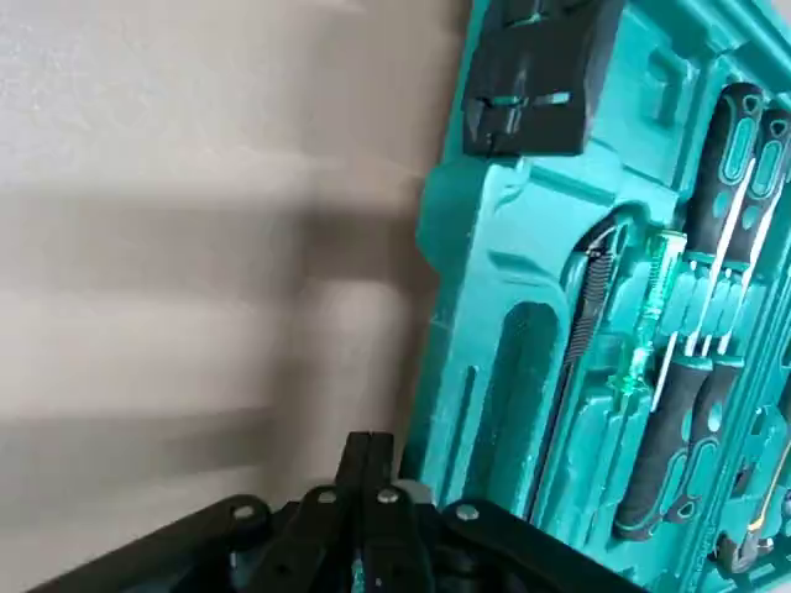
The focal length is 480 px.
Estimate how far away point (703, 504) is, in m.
0.299
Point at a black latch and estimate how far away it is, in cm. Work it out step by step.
Location: (539, 64)
Endpoints: (469, 77), (604, 77)
Size in the image = 604 − 469 = 135 px
Physical size ≈ 3.6 cm
Distance = focal length × physical size ÷ size in the image = 480 × 3.6 ÷ 135 = 12.8 cm
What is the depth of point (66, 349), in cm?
13.7
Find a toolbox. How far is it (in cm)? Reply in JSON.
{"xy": [606, 225], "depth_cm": 17.9}
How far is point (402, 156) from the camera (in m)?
0.174
